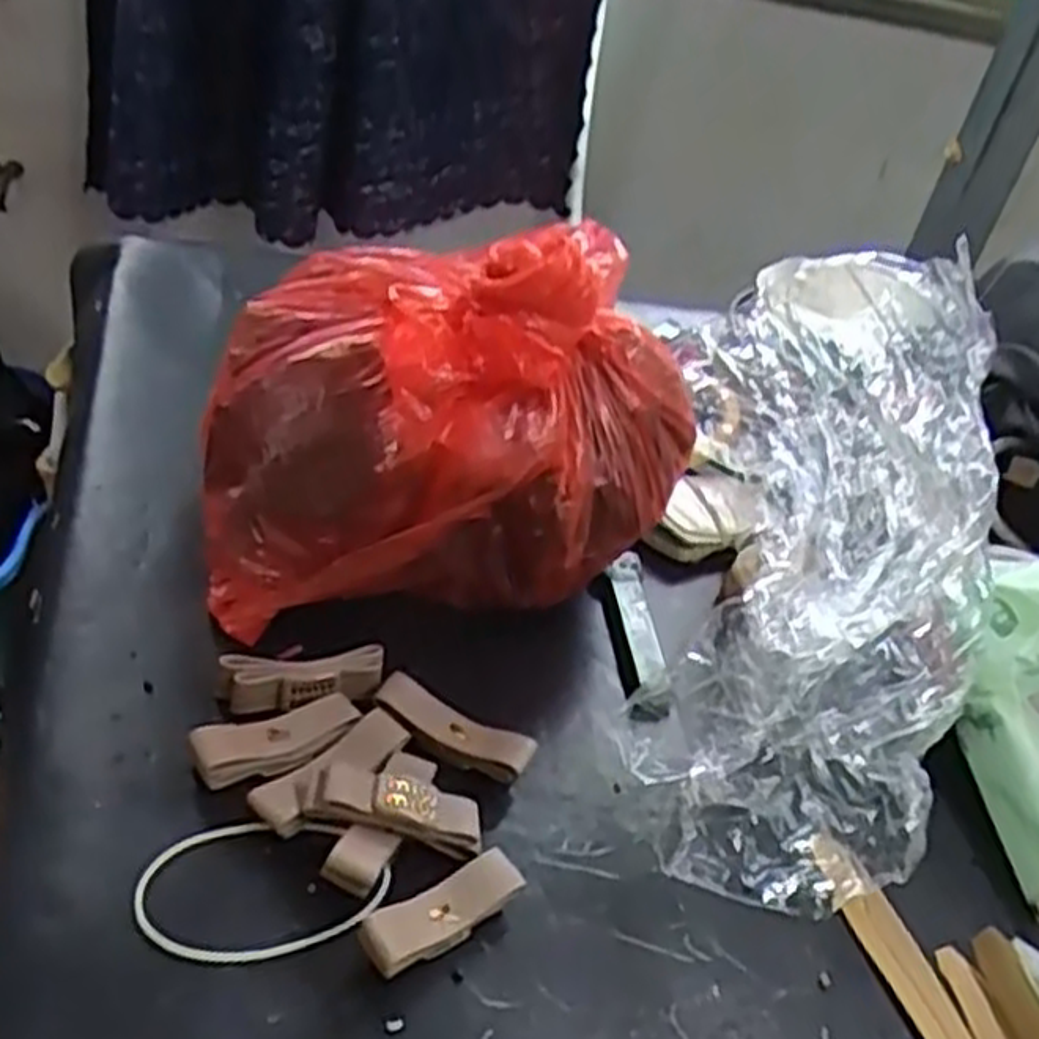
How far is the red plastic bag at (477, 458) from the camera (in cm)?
49.3
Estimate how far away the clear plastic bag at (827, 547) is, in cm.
51.6
